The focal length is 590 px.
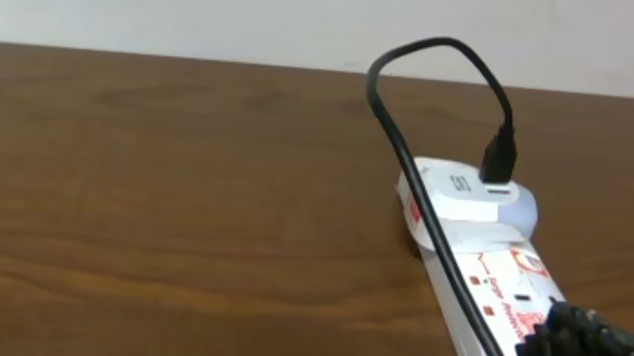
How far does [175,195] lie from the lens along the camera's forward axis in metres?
0.404

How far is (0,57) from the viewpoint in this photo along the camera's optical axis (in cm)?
54.6

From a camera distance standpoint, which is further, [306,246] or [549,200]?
[549,200]

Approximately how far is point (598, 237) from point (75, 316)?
35.3 centimetres

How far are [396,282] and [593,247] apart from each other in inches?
5.99

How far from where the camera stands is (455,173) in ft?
1.350

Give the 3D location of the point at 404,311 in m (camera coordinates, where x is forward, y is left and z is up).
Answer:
(0.347, -0.047, -0.075)

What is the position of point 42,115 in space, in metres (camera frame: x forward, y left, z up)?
(0.467, 0.231, 0.053)

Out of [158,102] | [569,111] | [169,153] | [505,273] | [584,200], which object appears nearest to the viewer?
[505,273]

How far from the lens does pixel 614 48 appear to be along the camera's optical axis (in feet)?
2.148

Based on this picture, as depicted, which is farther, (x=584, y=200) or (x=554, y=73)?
(x=554, y=73)

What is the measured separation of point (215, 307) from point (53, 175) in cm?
16.8

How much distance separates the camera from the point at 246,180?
43.2 cm

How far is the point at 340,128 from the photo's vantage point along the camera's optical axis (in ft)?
1.713

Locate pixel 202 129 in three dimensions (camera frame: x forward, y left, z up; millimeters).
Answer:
(485, 96, 40)

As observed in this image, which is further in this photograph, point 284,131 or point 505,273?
point 284,131

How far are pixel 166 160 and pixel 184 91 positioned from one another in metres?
0.123

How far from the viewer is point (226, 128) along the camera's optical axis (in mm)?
494

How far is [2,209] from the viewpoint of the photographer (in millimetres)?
361

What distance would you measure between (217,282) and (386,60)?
344 mm

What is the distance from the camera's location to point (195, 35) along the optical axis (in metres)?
0.598

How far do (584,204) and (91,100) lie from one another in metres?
0.407

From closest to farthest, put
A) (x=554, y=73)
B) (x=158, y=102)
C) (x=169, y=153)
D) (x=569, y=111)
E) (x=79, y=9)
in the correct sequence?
(x=169, y=153) → (x=158, y=102) → (x=79, y=9) → (x=569, y=111) → (x=554, y=73)
